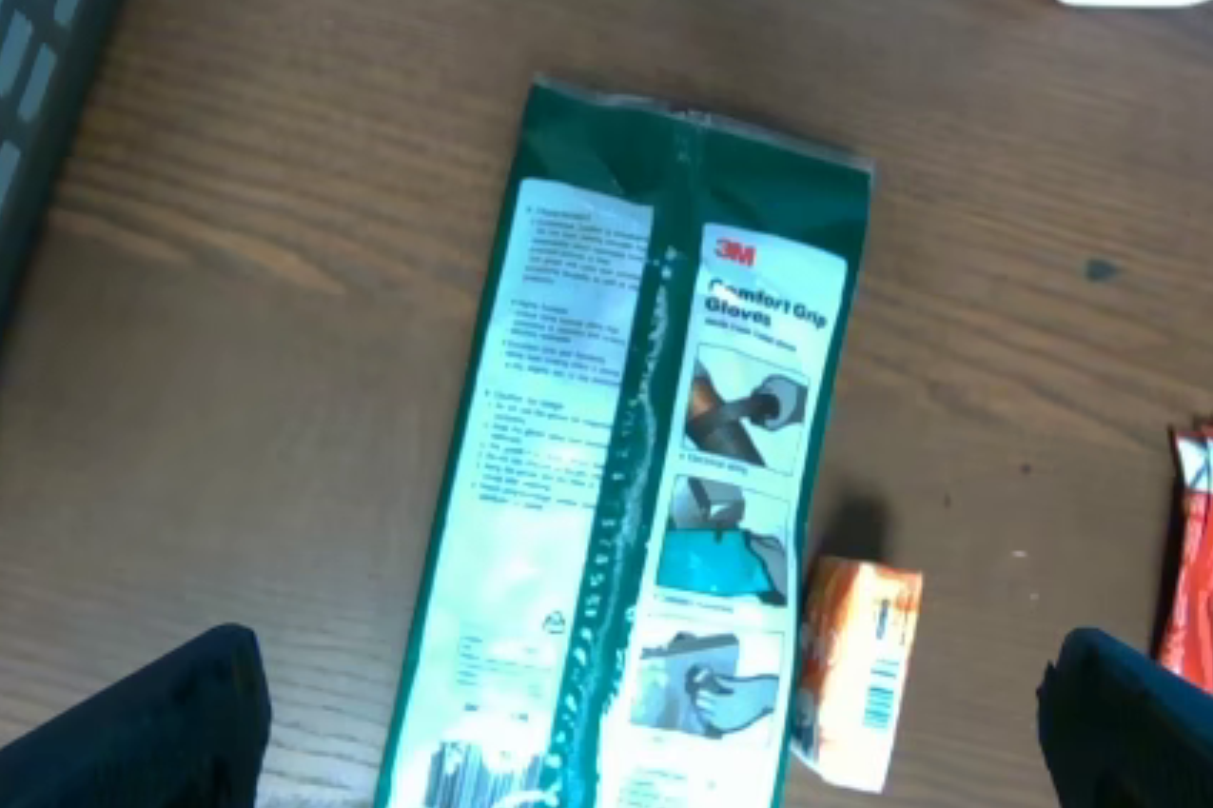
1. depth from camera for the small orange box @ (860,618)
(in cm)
32.1
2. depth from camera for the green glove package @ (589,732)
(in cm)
31.1
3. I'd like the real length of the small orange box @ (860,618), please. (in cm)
7.5
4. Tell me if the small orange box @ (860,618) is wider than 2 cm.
Yes.
